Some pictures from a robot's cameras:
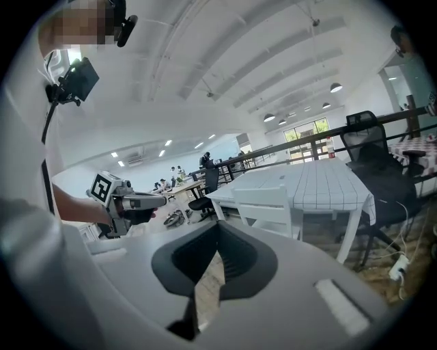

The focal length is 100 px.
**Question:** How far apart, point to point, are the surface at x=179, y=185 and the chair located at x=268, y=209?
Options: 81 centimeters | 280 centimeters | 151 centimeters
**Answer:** 280 centimeters

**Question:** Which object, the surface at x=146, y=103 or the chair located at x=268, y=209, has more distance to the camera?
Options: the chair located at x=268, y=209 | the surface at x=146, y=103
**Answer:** the surface at x=146, y=103

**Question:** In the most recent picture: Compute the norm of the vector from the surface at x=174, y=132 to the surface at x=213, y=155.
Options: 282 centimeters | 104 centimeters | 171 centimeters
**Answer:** 282 centimeters

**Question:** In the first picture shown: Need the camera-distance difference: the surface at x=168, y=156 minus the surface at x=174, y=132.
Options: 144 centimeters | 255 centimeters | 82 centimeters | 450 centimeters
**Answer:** 255 centimeters

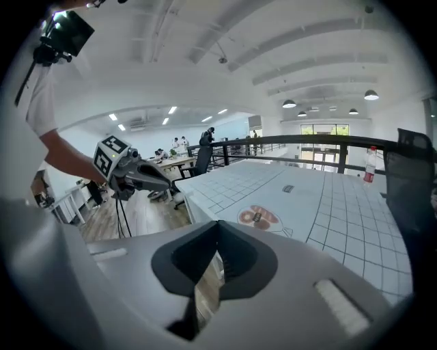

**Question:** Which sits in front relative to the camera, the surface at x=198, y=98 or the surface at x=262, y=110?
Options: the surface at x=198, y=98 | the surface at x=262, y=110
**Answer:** the surface at x=198, y=98

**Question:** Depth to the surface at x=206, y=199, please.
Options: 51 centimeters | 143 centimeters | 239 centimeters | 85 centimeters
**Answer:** 51 centimeters

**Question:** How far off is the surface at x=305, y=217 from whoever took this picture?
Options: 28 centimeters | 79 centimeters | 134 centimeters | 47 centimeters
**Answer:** 28 centimeters

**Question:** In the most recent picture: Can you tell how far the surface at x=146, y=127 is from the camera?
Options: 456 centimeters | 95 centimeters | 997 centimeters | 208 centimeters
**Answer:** 456 centimeters

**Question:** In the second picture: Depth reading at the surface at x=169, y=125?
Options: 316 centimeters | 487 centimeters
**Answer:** 487 centimeters

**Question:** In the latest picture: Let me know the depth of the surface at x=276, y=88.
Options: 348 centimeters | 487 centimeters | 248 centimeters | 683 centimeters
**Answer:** 348 centimeters

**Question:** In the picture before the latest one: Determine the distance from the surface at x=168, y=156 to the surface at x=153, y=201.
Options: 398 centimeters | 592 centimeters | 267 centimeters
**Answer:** 592 centimeters

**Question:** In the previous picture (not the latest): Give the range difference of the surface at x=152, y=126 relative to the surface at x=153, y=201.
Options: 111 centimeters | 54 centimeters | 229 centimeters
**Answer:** 229 centimeters

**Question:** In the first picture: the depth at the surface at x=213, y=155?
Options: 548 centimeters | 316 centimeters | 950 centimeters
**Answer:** 548 centimeters

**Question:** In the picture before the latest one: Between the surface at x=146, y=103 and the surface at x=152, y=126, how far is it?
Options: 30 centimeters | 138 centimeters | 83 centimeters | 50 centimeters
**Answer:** 83 centimeters

